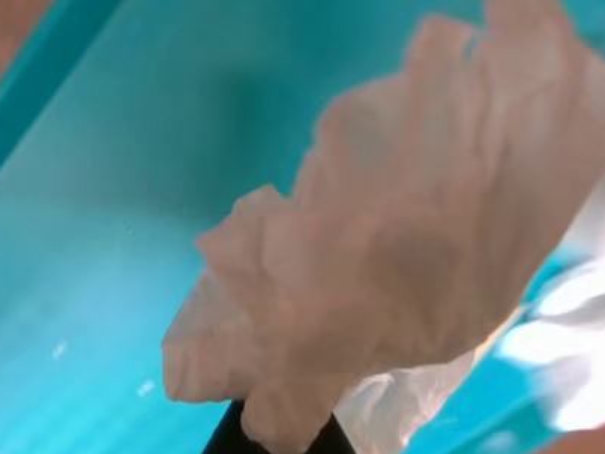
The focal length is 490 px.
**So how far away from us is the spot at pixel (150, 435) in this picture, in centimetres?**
27 centimetres from the camera.

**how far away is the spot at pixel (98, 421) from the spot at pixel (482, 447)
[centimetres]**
Roughly 21 centimetres.

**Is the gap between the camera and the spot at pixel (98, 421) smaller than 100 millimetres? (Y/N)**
N

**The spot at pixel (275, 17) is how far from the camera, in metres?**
The spot at pixel (275, 17) sits about 0.19 metres away.

